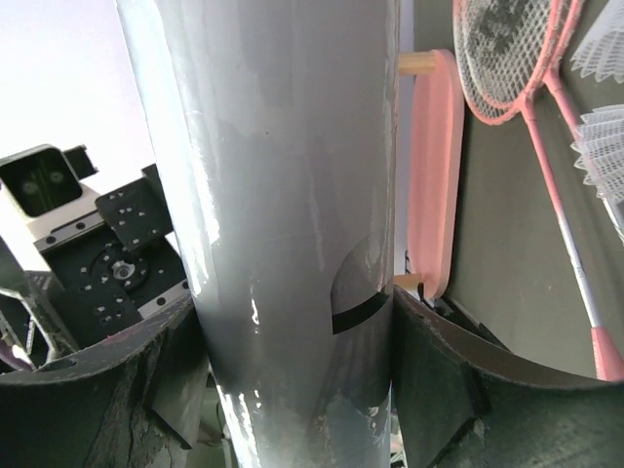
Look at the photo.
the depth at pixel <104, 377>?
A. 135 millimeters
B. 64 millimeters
B
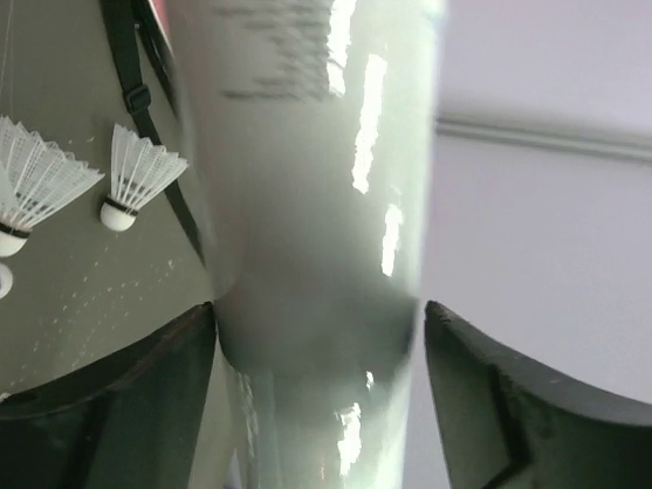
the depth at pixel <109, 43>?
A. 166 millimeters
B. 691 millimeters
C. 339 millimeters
C
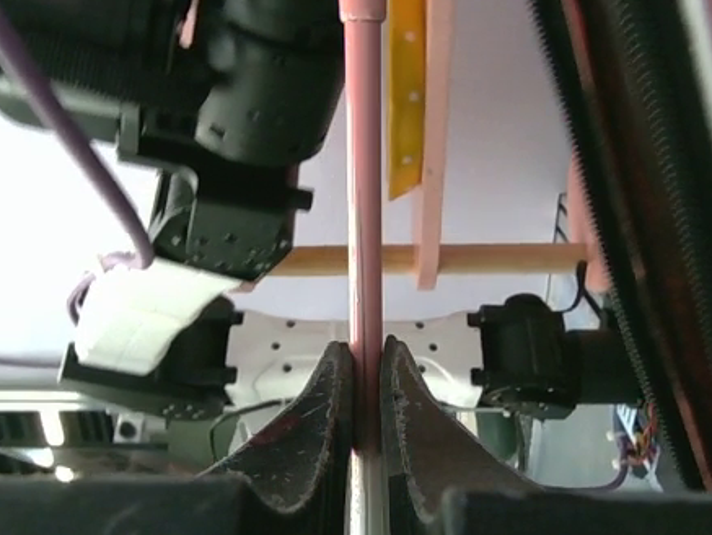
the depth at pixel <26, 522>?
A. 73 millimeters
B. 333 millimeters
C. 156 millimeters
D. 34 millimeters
D
